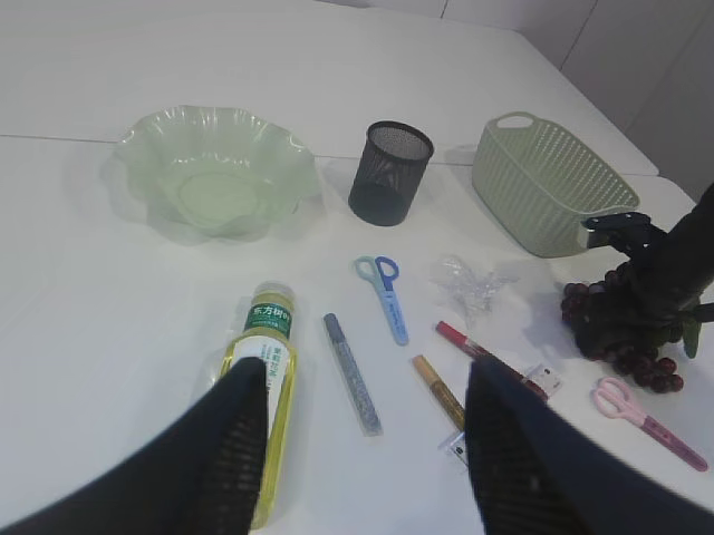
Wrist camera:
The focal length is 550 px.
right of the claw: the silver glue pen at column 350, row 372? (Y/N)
N
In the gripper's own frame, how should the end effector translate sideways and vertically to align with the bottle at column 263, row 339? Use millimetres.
left by 81 mm and down by 157 mm
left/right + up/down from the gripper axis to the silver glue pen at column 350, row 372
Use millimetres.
left by 11 mm and down by 217 mm
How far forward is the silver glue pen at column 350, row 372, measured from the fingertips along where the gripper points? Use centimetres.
33.2 cm
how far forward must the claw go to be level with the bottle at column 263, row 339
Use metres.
0.290 m
